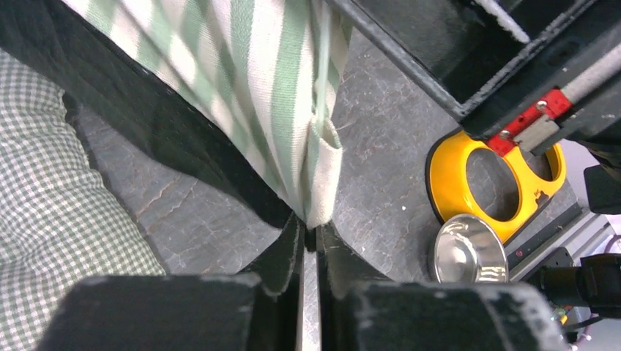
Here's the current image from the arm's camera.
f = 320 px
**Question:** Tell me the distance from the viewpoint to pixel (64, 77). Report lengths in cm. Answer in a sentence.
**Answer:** The camera sees pixel (64, 77) at a depth of 29.9 cm.

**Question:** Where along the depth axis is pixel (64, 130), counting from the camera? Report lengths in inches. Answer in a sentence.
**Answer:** In camera coordinates, pixel (64, 130) has a depth of 10.9 in.

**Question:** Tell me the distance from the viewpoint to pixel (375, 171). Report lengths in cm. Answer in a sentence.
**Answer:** Looking through the camera, pixel (375, 171) is about 47.5 cm away.

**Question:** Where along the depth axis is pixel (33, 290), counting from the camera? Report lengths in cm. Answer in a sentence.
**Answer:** In camera coordinates, pixel (33, 290) has a depth of 23.9 cm.

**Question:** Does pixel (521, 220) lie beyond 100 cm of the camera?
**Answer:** Nope

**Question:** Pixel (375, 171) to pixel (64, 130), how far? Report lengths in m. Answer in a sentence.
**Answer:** Pixel (375, 171) and pixel (64, 130) are 0.371 m apart.

